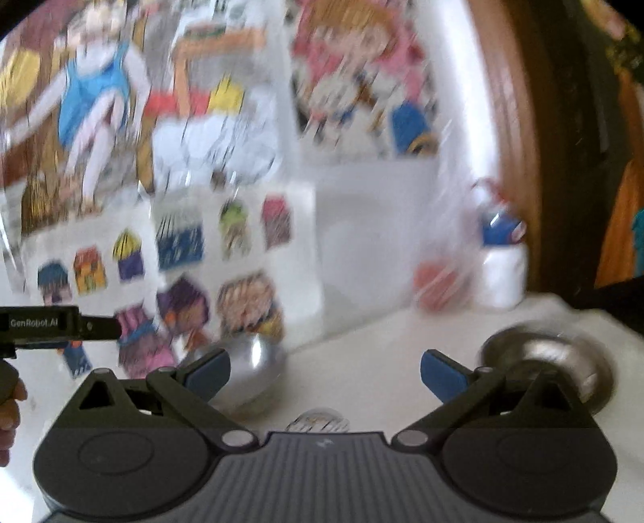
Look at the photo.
Operator: Checking: how far is the surface at 478,121 from the surface at 299,72? I need it in millimetres. Answer in JSON.
Robot: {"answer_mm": 334}
Operator: From the camera, how far is the surface at 294,116? I need it in millimetres. Answer in JSON.
Robot: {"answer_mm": 320}
Operator: Which is closer to the camera if you compare the surface at 299,72 and the surface at 383,167? Answer in JSON.
Robot: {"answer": "surface at 299,72"}
Operator: Can you tell how far the surface at 267,208 is from the camera? I need it in millimetres. Answer in JSON.
Robot: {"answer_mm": 335}
Operator: Say how far the surface at 373,126 is from the surface at 294,116. I need it in millimetres. Answer in JSON.
Robot: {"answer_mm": 118}
Operator: is the surface at 478,121 nearer to camera compared to the surface at 104,180
Answer in JSON.
Robot: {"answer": false}
